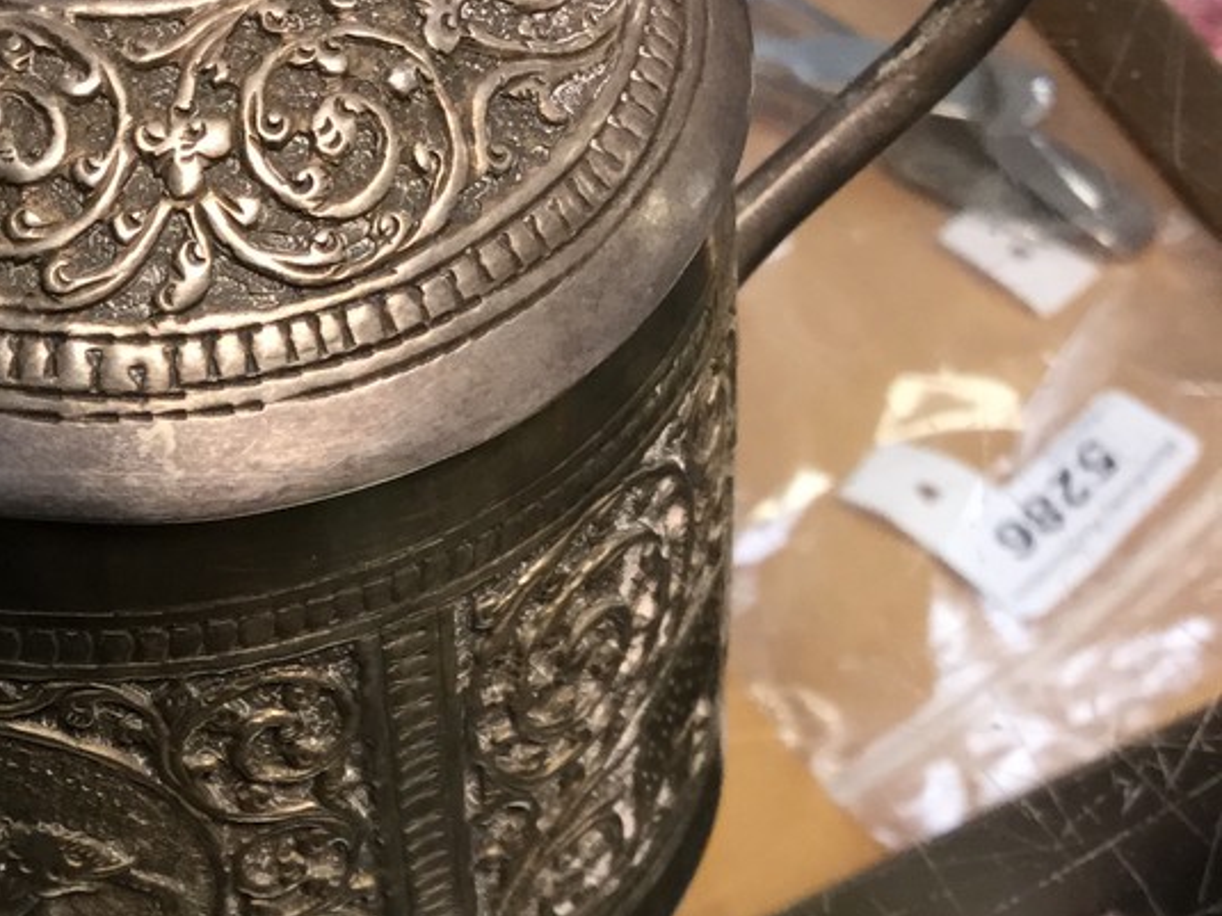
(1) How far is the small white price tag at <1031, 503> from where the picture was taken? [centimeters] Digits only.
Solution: 45.8
